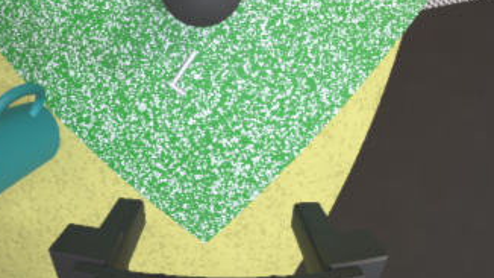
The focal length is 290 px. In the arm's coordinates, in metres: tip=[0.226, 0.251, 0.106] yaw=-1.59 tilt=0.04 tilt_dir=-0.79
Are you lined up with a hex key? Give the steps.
Hex key: pixel (181, 73)
Spot straight below the gripper: (215, 142)
Offset right in the picture ≈ -0.031 m
Offset up in the picture ≈ 0.062 m
Picture right, in the arm's axes = (cos(yaw), sin(yaw)) = (cos(-1.59), sin(-1.59)) = (-0.019, -1.000)
Picture up, in the arm's axes = (-sin(yaw), cos(yaw)) = (1.000, -0.019)
Move = offset right × picture right + offset up × picture up = -0.031 × (-0.019, -1.000) + 0.062 × (1.000, -0.019) = (0.063, 0.030) m
Goal = tip + move = (0.226, 0.251) + (0.063, 0.030) = (0.289, 0.281) m
Distance to move = √(0.063² + 0.030²) = 0.070 m
Lined up (within 0.02 m)? 0.070 ≥ 0.02, so no
